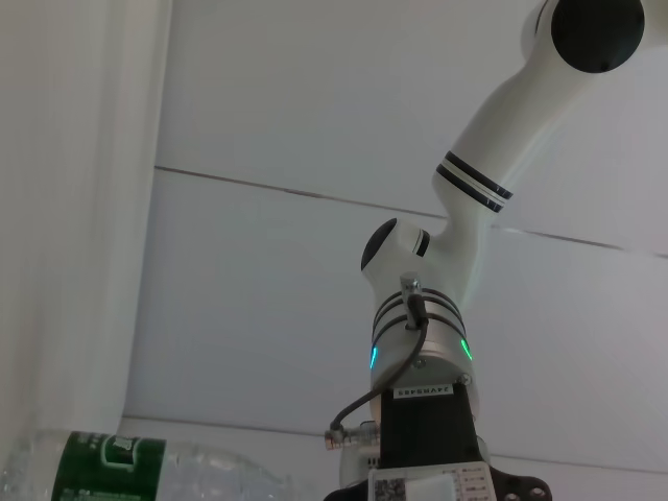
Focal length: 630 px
Which has the larger depth value, pixel (455, 439) or pixel (289, 434)? Answer in JSON.
Answer: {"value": "pixel (289, 434)"}
Which has the larger depth value, pixel (73, 96) or pixel (633, 380)? Answer in JSON.
Answer: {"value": "pixel (633, 380)"}
What depth does the camera see pixel (392, 186) at in inches? Answer in JSON.
Answer: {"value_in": 32.2}
Could you check if pixel (225, 211) is closer to the camera than 20 inches? Answer in JSON.
Answer: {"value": false}
